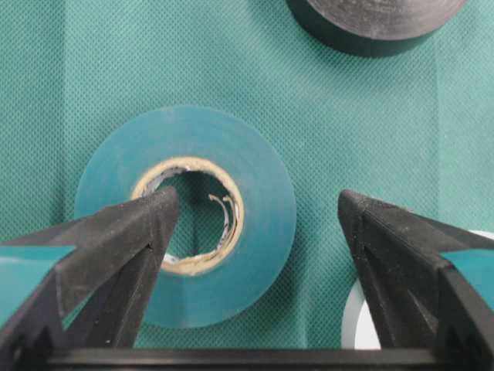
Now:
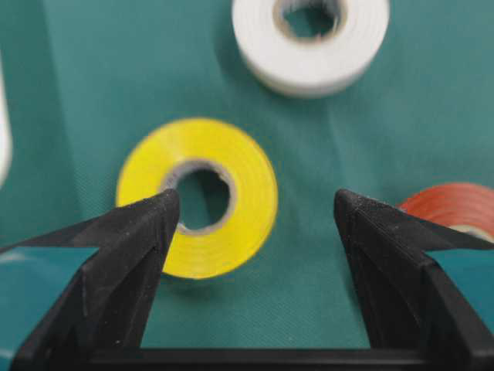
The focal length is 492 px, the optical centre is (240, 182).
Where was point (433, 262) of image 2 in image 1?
on the gripper
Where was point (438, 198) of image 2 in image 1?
out of view
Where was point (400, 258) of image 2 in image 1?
on the gripper
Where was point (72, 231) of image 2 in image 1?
on the gripper
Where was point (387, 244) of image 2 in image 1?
on the gripper
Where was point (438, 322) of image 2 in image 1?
on the gripper
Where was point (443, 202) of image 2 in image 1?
out of view
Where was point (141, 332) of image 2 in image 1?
on the gripper
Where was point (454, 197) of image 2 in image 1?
out of view
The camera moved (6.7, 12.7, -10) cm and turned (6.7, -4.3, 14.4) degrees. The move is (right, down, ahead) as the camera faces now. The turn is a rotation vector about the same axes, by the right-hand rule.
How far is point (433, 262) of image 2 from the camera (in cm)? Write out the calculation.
Same point in image 1: it moves with the camera, so can't triangulate
Depth ≈ 9.7 cm
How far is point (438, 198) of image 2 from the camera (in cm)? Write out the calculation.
Same point in image 1: out of view, so can't triangulate
Depth ≈ 21.4 cm
